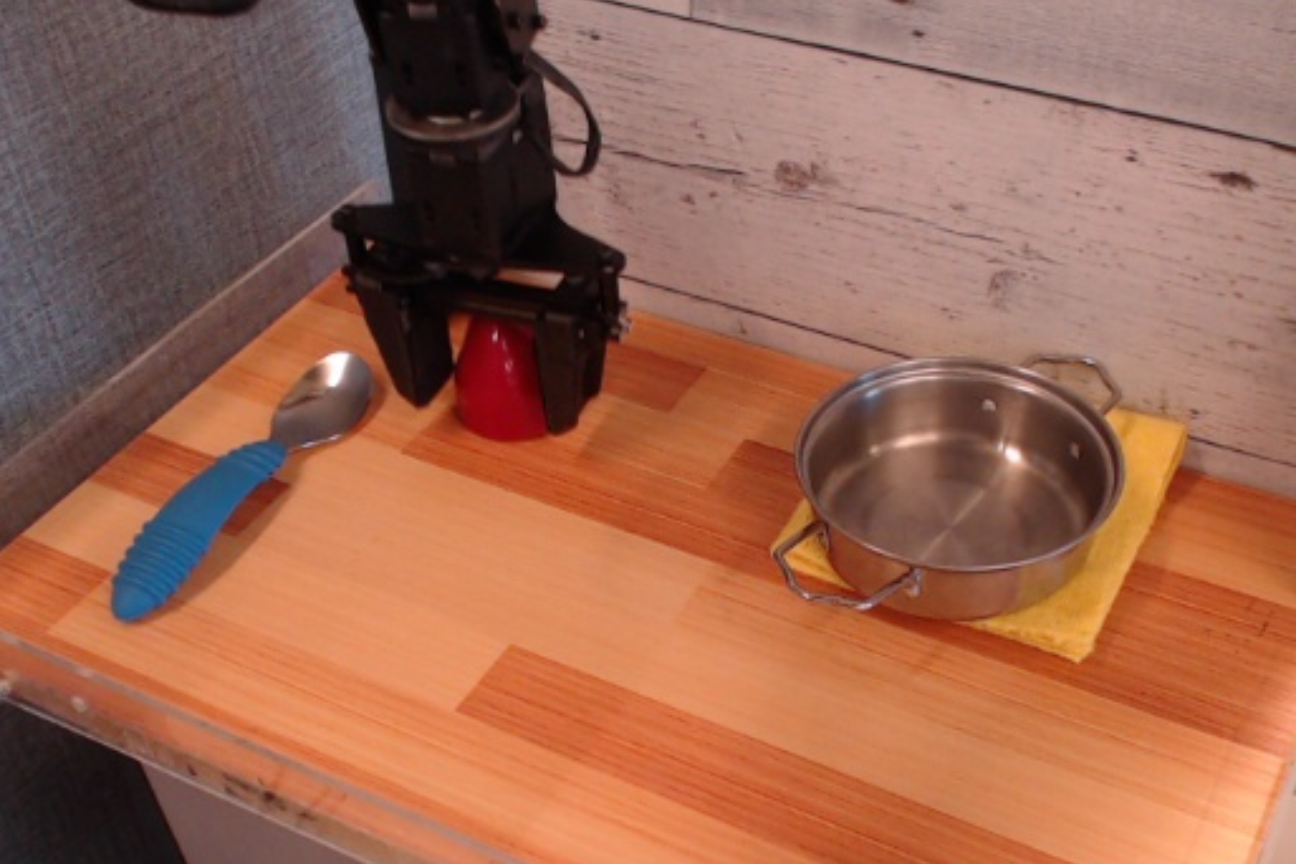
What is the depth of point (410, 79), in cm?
44.4
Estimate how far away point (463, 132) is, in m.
0.447
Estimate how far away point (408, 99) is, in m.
0.449
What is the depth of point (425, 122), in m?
0.452
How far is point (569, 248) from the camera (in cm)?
48.5
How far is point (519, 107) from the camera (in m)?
0.472
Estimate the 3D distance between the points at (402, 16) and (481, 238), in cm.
7.1
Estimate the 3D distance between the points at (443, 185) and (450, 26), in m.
0.051
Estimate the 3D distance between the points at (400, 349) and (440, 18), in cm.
12.2
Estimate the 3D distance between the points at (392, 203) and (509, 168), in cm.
5.4
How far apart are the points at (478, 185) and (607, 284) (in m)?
0.050
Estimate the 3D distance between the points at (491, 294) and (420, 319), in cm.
4.0
